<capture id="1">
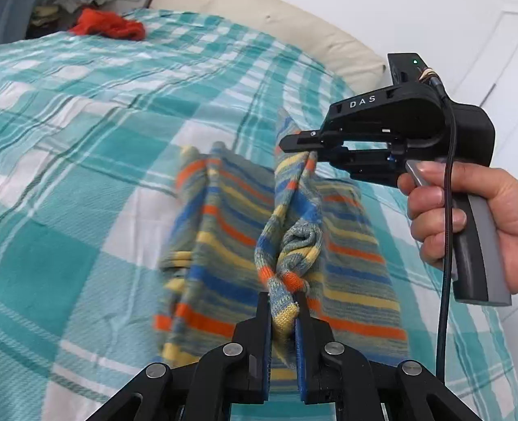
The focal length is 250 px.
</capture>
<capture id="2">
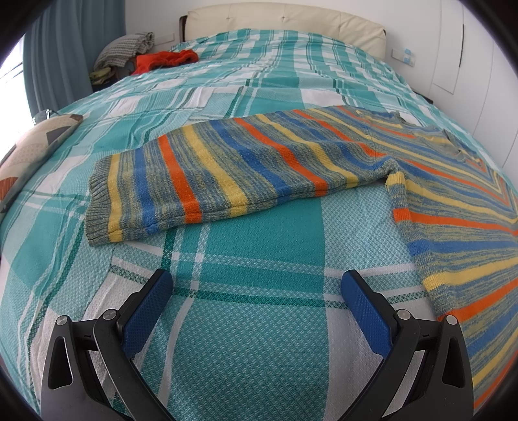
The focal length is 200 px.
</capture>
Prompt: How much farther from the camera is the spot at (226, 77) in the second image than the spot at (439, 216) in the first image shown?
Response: 23.1 cm

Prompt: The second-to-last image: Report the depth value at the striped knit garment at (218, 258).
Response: Approximately 18.1 cm

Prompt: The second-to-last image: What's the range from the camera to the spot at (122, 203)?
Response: Approximately 19.7 cm

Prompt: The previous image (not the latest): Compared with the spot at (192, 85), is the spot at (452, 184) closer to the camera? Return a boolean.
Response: True

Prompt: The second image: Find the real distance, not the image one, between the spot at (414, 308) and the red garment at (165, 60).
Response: Approximately 131.3 cm

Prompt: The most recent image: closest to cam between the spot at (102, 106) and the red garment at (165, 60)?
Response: The spot at (102, 106)

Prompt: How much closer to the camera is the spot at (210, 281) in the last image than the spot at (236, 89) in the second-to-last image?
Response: 59.4 cm

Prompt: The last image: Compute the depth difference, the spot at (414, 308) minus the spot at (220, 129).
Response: Approximately -9.8 cm

